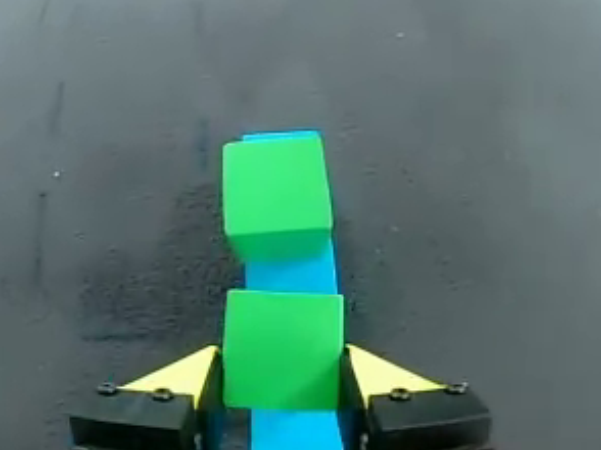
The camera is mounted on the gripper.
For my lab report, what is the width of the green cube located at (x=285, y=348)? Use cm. About 3.2 cm.
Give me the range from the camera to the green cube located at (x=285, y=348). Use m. About 0.107 m.
